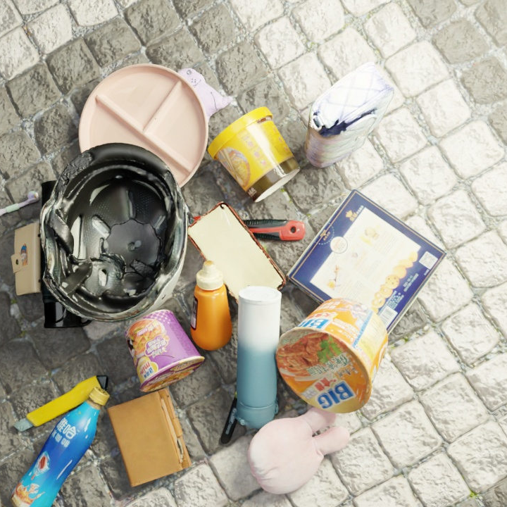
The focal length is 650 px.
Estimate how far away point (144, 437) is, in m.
1.022
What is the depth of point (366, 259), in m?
1.004
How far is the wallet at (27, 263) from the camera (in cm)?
108.6
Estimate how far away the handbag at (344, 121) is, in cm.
98.7
